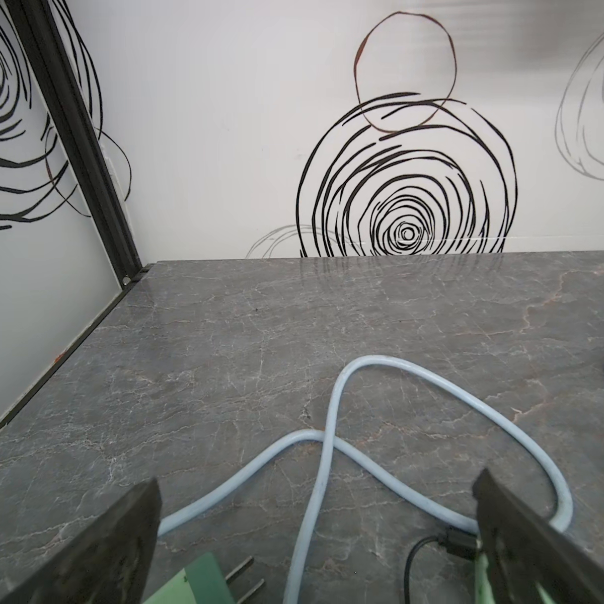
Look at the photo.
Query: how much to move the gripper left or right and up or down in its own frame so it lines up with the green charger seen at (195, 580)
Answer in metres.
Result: 0.057 m left, then 0.096 m down
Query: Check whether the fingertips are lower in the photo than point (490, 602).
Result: no
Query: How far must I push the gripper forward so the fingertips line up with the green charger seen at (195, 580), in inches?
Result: about 1.1 in
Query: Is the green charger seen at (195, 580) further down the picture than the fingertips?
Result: yes
